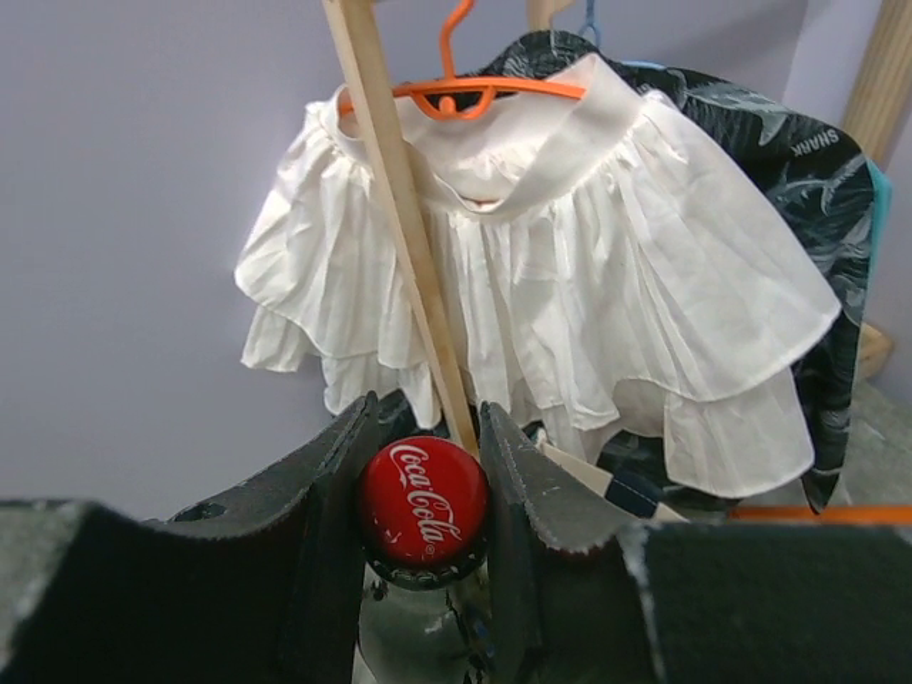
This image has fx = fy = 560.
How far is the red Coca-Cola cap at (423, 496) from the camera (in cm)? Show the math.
Actual size ≈ 2.7 cm
Edges: (423, 436), (423, 567)
Size in pixels = 567 - 436 = 131 px
Depth = focal length · actual size / size in pixels = 560 · 2.7 / 131 = 11.5 cm
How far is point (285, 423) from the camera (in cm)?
66.2
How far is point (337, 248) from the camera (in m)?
0.459
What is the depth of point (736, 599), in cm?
3.1
